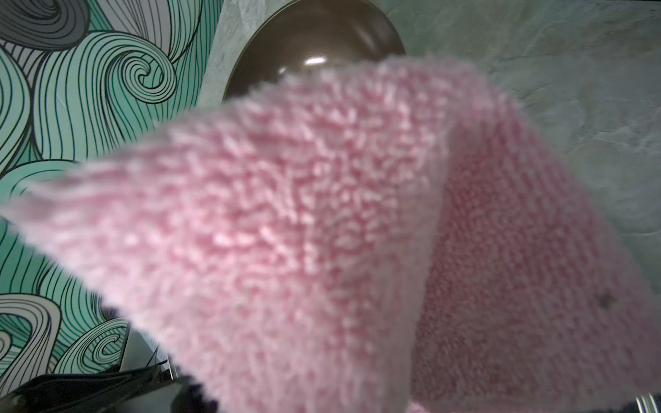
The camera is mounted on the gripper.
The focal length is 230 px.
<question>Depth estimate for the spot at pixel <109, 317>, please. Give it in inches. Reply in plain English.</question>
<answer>The range from the camera to the spot at pixel <109, 317> is 25 in.</answer>
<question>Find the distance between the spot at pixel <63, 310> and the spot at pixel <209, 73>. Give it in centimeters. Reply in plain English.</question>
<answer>Going straight from the spot at pixel <63, 310> to the spot at pixel <209, 73> covers 63 cm.</answer>
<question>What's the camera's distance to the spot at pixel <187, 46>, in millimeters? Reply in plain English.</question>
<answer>The camera is separated from the spot at pixel <187, 46> by 565 mm.</answer>
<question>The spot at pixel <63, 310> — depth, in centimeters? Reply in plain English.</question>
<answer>Seen from the camera, the spot at pixel <63, 310> lies at a depth of 55 cm.</answer>
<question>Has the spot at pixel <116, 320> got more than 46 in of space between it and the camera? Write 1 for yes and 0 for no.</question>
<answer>0</answer>
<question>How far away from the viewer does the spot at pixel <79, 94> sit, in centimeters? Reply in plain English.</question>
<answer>The camera is separated from the spot at pixel <79, 94> by 44 cm.</answer>
